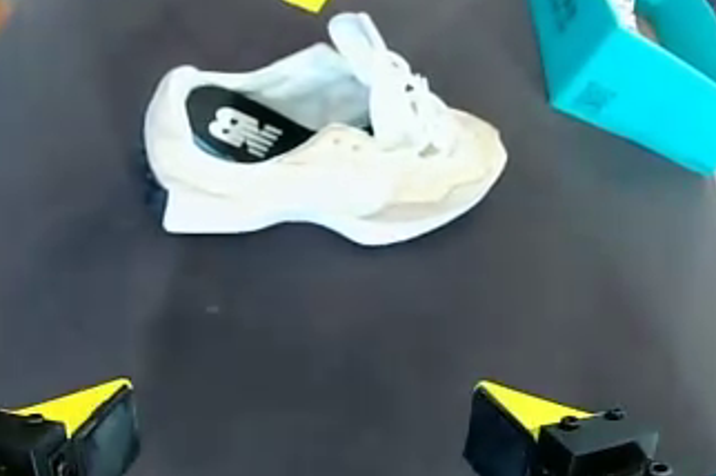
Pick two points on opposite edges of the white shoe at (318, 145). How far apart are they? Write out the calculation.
True span ≈ 20.7 cm
Endpoints: (170, 193), (443, 105)
Span in the image = √((443 - 170)² + (193 - 105)²) = 287 px
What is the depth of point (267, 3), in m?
0.483
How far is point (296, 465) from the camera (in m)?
0.290
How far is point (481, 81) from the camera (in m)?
0.475
